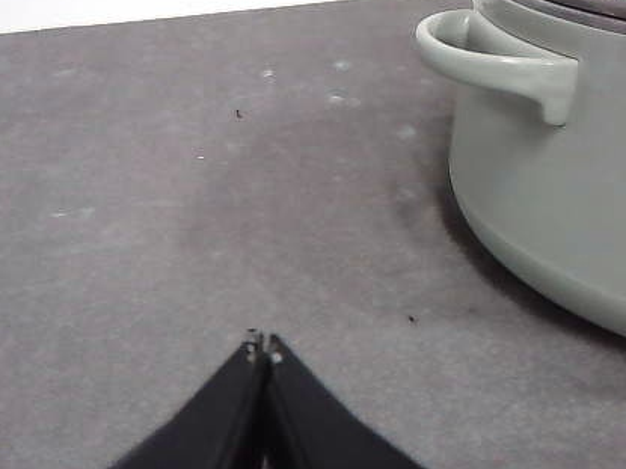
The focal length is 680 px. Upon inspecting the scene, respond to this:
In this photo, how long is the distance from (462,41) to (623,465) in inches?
6.91

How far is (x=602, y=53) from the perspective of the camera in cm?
23.5

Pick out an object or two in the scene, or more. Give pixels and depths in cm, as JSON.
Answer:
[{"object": "steamer", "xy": [614, 174], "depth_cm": 24.9}]

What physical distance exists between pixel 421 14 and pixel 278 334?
469 millimetres

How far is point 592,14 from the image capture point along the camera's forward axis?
0.236m

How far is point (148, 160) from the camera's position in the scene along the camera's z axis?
0.456 metres

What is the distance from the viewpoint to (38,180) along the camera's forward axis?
0.441 metres

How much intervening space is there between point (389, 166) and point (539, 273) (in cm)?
15.7

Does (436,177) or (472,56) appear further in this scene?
(436,177)

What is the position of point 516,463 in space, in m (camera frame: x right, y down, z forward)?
(0.071, 0.081, 0.250)

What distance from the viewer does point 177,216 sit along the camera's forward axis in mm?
395

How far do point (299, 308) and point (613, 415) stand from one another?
135 mm

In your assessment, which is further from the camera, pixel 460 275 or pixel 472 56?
pixel 460 275

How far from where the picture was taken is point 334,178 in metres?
0.423

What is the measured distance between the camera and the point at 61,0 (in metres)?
0.722

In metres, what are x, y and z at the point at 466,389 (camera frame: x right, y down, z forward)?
(0.061, 0.062, 0.279)

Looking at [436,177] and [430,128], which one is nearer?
[436,177]

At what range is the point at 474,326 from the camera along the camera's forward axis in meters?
0.309
